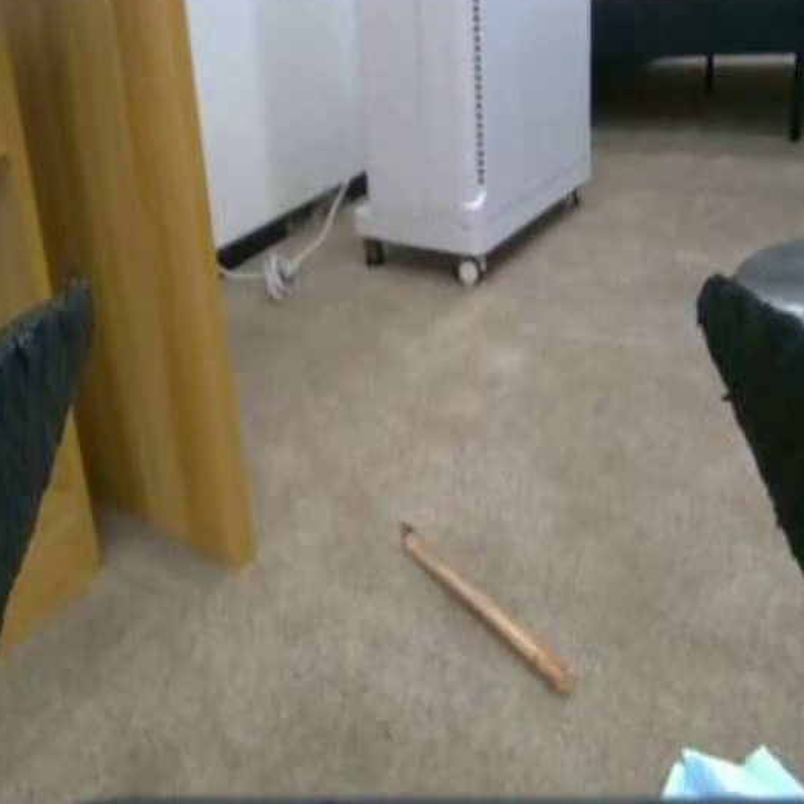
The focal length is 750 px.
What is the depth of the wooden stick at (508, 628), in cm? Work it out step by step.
True size ≈ 24.4 cm
Endpoints: (401, 530), (573, 689)
Size in the image = sqrt((573 - 401)^2 + (689 - 530)^2) = 234 px
Distance from the camera = focal length * true size / size in the image = 750 * 24.4 / 234 = 78.2 cm
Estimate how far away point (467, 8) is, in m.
1.319
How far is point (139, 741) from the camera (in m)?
0.693
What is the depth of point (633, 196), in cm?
183.0
